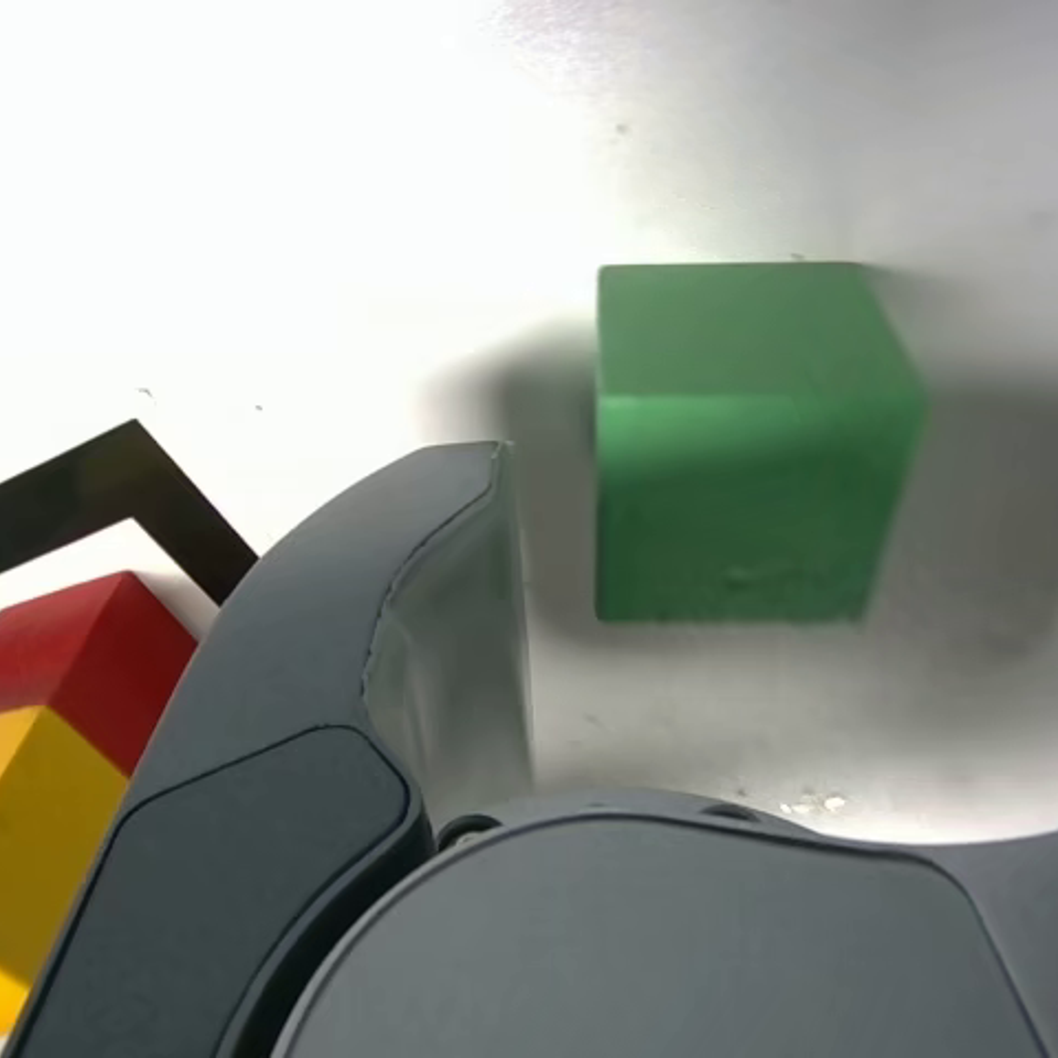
Tell me how long the green cube is, end to end. Answer in a sentence.
The longest visible dimension of the green cube is 5.4cm.
Before I do anything, I need to know how wide the green cube is. Answer in a sentence.
The real-world width of the green cube is close to 3.8cm.
Camera distance of the green cube? Answer in a sentence.
From the lens, the green cube is about 10.4cm away.
